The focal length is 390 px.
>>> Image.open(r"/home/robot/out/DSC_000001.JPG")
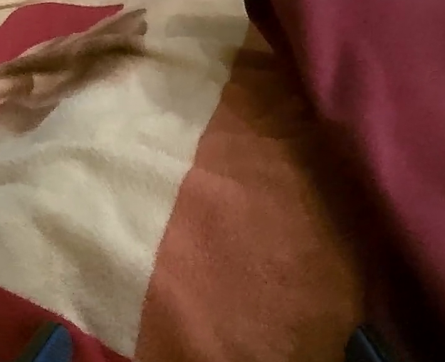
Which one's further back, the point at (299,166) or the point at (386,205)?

point at (299,166)

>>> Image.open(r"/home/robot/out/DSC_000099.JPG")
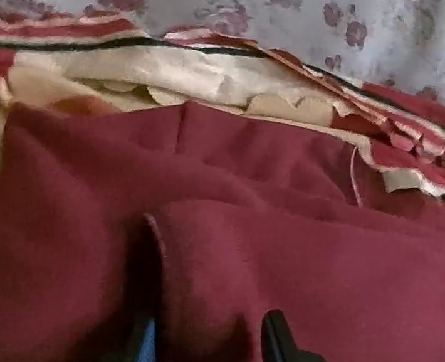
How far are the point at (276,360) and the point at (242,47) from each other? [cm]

22.4

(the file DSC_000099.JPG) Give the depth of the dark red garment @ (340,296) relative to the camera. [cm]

13.5

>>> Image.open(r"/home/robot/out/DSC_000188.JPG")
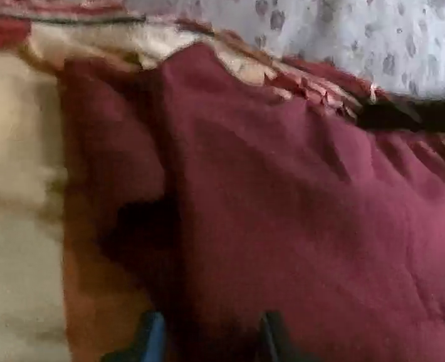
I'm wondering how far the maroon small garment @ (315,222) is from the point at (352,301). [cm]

4.5

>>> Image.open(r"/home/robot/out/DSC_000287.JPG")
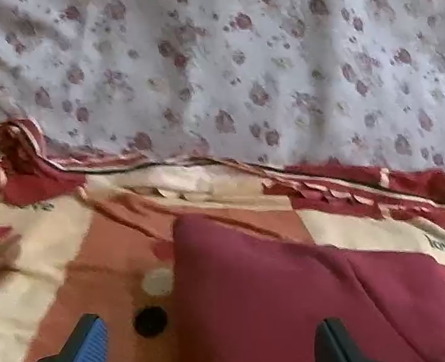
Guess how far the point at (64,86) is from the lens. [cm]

50.1

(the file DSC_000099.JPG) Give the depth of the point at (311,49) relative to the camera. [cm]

27.8

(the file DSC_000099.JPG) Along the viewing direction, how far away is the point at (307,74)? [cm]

26.8

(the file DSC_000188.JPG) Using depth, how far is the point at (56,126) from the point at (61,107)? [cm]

2.4

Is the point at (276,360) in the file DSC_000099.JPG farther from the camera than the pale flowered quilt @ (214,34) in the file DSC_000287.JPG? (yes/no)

no

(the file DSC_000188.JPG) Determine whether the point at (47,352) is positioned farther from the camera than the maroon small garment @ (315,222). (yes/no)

no

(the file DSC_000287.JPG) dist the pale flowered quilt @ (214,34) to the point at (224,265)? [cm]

35.8

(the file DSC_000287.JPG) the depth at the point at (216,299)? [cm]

22.6

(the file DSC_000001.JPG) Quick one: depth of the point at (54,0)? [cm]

26.3

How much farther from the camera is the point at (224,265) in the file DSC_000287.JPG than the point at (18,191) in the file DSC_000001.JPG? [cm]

12.3

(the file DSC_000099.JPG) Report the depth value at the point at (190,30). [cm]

25.8

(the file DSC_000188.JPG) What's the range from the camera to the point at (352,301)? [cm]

17.7

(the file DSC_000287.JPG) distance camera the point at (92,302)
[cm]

29.4

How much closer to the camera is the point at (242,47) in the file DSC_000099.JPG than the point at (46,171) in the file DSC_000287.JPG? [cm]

20.7

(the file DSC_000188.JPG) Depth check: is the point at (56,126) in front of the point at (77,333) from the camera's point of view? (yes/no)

no

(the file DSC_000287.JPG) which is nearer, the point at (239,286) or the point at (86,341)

point at (86,341)

